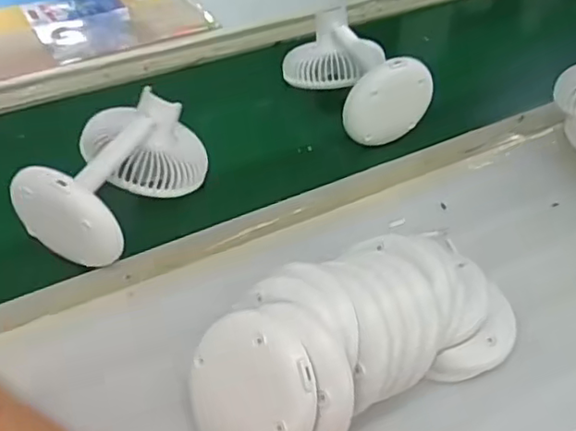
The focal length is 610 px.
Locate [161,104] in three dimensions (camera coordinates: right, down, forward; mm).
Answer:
(-128, -112, 615)

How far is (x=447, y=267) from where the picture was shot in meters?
0.48

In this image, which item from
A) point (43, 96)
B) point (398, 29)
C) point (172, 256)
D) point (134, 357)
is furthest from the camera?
point (398, 29)

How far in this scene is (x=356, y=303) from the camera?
0.44 metres

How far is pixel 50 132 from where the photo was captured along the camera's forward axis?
0.74 meters

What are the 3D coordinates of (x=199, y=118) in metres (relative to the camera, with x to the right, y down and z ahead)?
(-0.110, -0.121, 0.757)

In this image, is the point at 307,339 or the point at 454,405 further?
the point at 454,405

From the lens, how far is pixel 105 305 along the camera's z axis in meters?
0.53

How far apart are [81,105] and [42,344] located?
38.0 cm

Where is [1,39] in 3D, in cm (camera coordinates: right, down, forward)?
(-39.4, -24.3, 83.8)

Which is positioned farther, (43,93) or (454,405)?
(43,93)

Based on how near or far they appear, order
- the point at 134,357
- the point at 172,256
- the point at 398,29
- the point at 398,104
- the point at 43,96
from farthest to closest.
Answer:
1. the point at 398,29
2. the point at 43,96
3. the point at 398,104
4. the point at 172,256
5. the point at 134,357

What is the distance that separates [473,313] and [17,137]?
1.814 feet

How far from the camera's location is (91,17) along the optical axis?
0.91 meters

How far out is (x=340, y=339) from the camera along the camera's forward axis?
0.42 metres

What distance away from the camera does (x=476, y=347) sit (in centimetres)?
49.3

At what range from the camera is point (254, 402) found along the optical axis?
1.346ft

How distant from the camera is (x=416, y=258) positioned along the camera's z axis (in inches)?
18.85

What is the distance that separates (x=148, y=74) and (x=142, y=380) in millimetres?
466

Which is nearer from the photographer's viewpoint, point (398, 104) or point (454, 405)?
point (454, 405)

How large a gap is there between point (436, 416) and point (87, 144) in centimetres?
42.2

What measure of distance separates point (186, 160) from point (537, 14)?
1.15 meters
